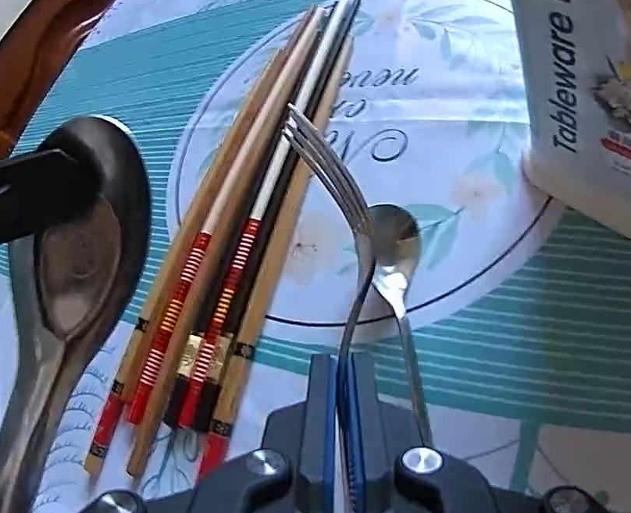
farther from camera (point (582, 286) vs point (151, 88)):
point (151, 88)
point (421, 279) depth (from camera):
16.1 centimeters
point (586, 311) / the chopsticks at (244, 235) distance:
13.3 centimeters
